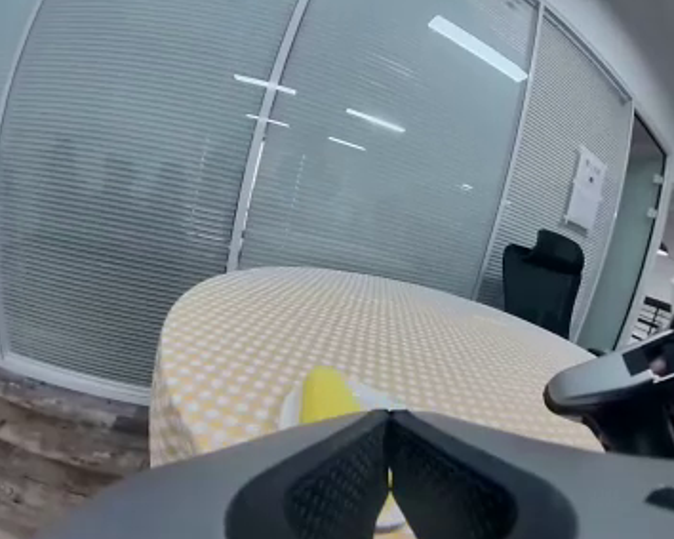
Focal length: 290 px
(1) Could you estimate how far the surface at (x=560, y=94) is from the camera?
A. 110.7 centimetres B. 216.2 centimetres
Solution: A.
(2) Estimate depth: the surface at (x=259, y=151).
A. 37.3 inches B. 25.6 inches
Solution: A.
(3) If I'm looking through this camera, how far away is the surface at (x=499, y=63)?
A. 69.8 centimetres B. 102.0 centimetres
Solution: B.
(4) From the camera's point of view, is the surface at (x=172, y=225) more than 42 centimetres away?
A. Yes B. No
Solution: A.
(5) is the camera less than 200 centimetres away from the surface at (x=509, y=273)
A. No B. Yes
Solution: B.
